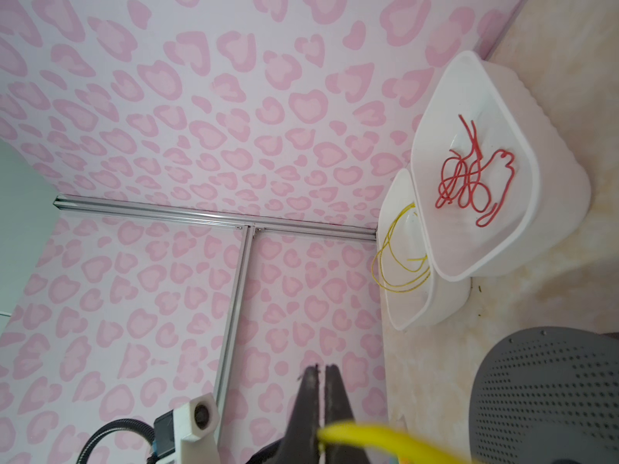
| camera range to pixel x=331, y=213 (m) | 0.78 |
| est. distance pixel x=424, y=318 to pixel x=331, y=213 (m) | 0.46 |
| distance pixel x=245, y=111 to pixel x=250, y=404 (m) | 0.63 |
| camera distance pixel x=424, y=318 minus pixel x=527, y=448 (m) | 0.18 |
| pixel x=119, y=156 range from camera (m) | 0.65 |
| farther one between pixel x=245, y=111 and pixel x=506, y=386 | pixel x=245, y=111 |
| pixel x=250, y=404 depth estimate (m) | 0.64 |
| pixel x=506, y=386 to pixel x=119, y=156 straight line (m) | 0.82 |
